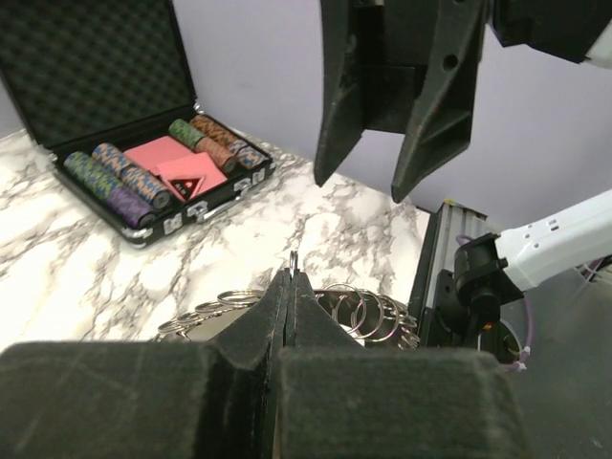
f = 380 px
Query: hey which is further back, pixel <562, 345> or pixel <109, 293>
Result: pixel <562, 345>
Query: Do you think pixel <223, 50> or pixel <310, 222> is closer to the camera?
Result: pixel <310, 222>
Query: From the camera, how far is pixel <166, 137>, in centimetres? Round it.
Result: 68
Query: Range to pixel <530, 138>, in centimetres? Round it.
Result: 64
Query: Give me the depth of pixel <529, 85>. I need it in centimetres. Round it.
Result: 59
